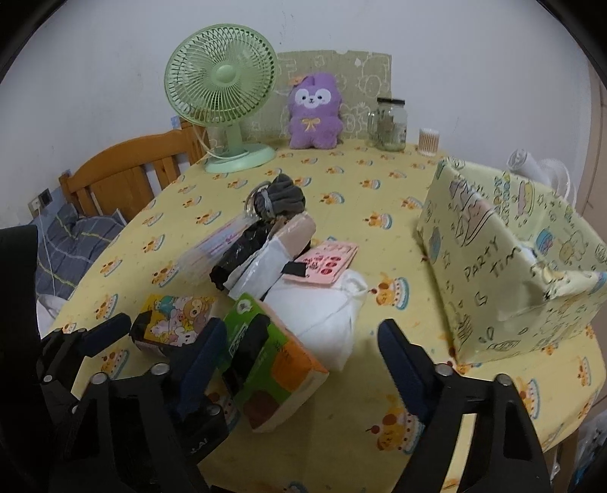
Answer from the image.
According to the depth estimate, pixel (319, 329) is 14 centimetres from the camera.
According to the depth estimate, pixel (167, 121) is 58 centimetres from the camera.
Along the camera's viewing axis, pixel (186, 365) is 8 centimetres out.
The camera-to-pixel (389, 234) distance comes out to 26 centimetres.
